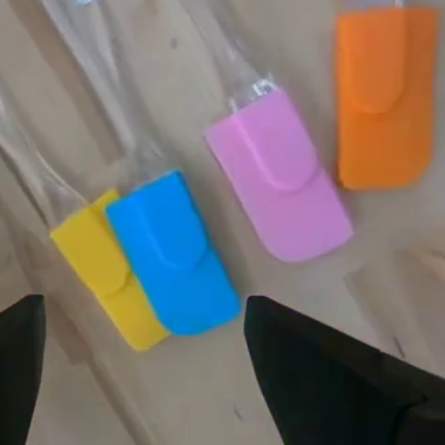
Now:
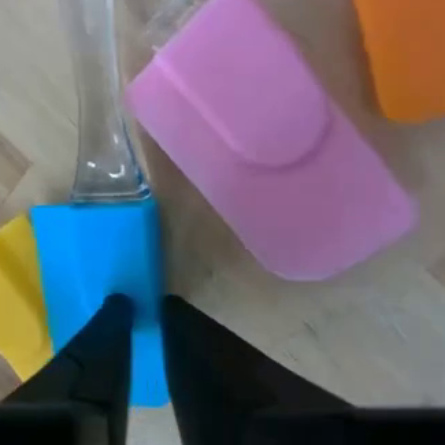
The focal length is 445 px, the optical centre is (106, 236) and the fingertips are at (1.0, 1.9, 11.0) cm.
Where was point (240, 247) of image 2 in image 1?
[254, 235]
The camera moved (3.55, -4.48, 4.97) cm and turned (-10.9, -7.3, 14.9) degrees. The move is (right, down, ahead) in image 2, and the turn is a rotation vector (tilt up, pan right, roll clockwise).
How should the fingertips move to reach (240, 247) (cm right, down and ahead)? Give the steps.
In image 1: (254, 235)
Lens distortion: small
Without the rotation = (254, 235) rotated by (10.9, 7.3, -14.9) degrees = (308, 98)
Disparity in y = 98 - 247 = -149 px
Pixels from centre = 98 - 236 = -138 px
Depth = (focal length · move down - pixels from centre · move ahead) / disparity = (445 · (-4.48) - (-138) · 4.97) / (-149) = (-1993.6 - (-685.86)) / (-149) = -1307.74 / (-149) = 8.8 cm
Right of the camera = (x - centre x) · depth / focal length = (240 - 106) · 8.8 / 445 = 2.6 cm
Down from the camera = (y - centre y) · depth / focal length = (247 - 236) · 8.8 / 445 = 0.2 cm
Offset = (right, down, depth) - fingertips = (2.6, 0.2, 8.8) - (1.0, 1.9, 11.0) = (1.6, -1.7, -2.2) cm
Between the fingers? no
